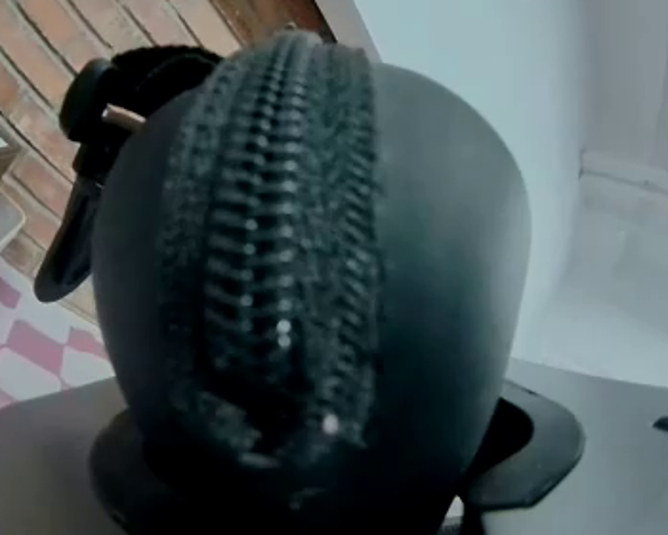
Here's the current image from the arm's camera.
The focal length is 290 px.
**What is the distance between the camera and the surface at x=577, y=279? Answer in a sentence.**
Its depth is about 2442 mm.

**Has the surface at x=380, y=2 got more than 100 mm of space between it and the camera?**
Yes.

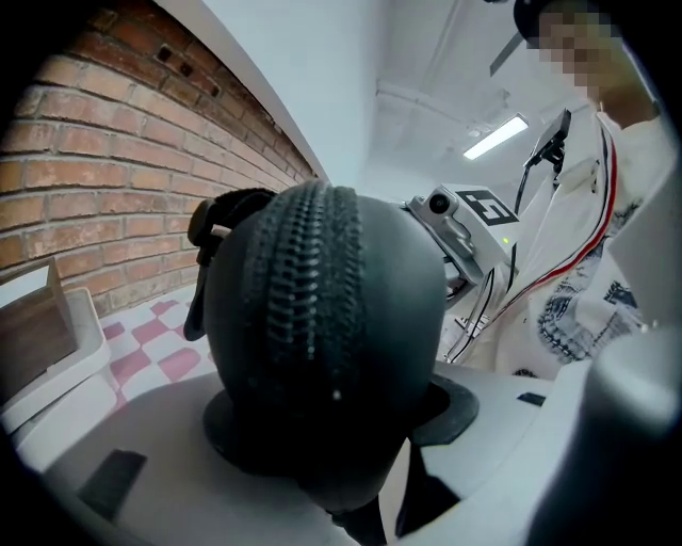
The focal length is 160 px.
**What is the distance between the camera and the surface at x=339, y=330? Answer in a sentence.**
Its depth is about 61 mm.

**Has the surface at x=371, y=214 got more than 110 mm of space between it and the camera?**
No.

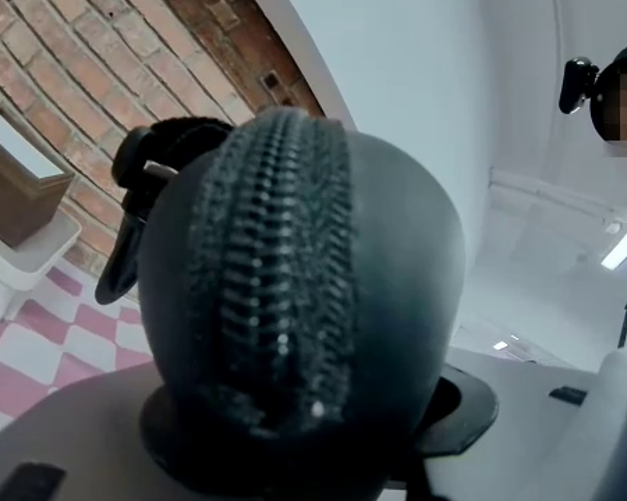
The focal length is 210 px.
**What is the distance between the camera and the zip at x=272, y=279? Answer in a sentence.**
Its depth is about 61 mm.

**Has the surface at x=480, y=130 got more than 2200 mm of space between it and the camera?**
No.

